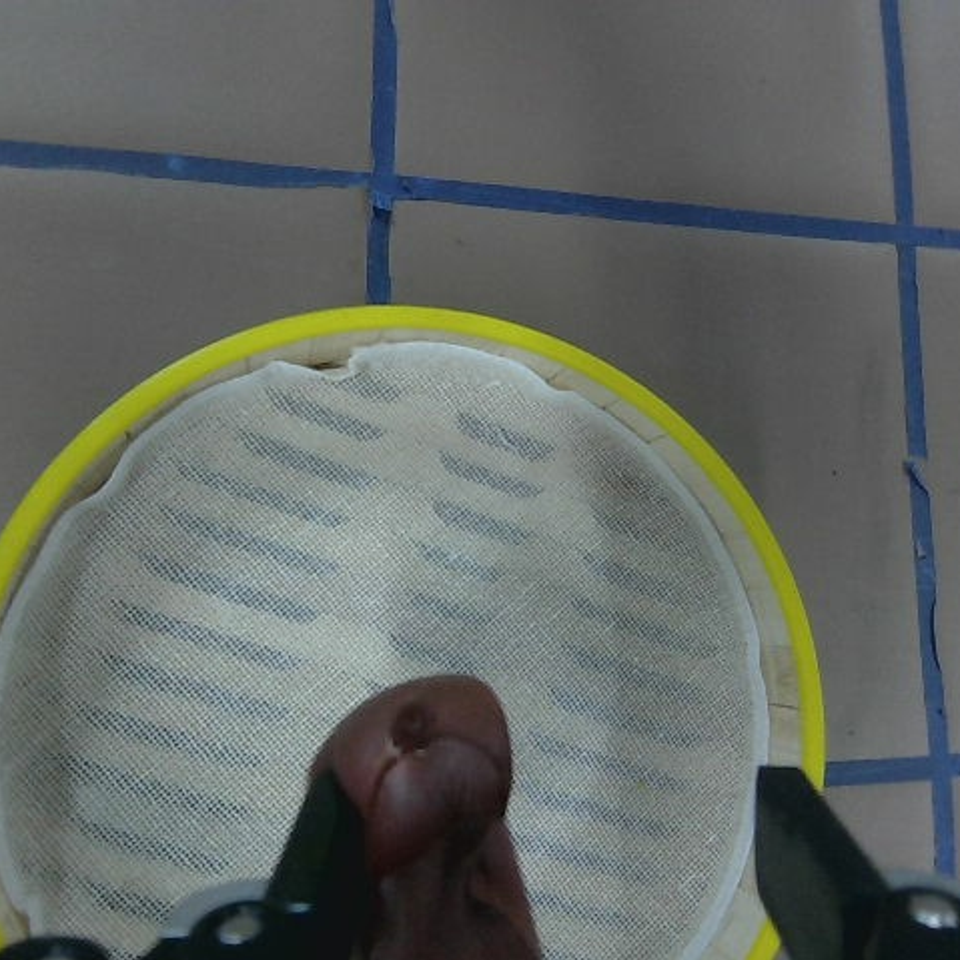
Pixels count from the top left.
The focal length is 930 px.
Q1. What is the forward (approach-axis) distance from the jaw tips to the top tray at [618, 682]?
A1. 118 mm.

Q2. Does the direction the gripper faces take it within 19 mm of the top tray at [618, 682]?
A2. No.

